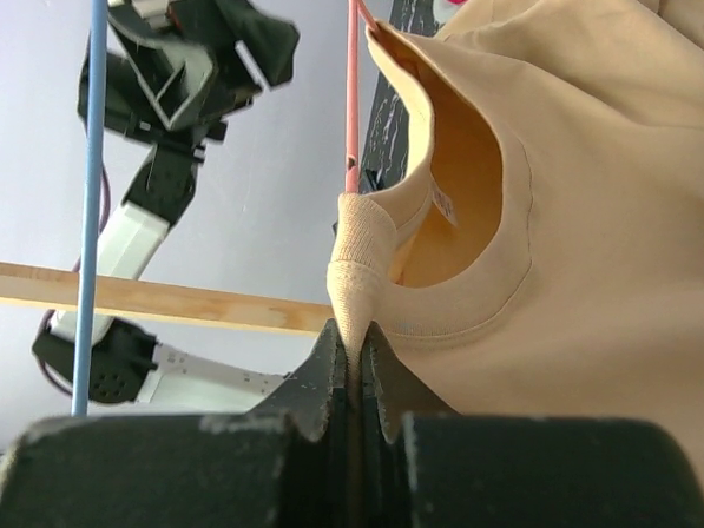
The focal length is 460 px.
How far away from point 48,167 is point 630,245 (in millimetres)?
900

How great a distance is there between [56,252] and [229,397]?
0.484 meters

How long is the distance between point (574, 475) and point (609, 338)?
204 mm

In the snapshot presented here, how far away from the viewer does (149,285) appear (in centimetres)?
31.9

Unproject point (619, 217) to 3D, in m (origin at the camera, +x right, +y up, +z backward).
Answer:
(0.149, 0.026, -0.252)

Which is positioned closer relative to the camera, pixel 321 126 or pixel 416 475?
pixel 416 475

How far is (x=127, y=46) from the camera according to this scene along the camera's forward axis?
0.349 metres

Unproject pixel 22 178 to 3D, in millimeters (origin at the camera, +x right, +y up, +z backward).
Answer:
(-571, 148, -803)

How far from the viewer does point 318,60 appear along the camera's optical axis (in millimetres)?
902

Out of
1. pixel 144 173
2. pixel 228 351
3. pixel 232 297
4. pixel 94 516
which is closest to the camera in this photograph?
pixel 94 516

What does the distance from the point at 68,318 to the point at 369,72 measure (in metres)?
0.709

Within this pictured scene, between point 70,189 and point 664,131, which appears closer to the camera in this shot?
point 664,131

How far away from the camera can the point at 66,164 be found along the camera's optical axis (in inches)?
32.16

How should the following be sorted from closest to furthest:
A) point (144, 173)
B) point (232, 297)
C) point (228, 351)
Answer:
point (232, 297) → point (144, 173) → point (228, 351)

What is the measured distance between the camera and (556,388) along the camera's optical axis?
0.196 metres

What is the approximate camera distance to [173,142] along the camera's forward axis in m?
0.450

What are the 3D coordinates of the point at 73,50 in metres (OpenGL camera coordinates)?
(-0.475, 0.366, -0.787)

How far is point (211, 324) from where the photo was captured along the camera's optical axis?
33.1 cm

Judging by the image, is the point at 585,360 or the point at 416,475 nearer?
the point at 416,475

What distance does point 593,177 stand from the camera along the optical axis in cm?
26.3

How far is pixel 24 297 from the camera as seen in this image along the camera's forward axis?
0.949 ft

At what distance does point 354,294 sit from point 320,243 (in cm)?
84.6

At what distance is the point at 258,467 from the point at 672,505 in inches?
1.08
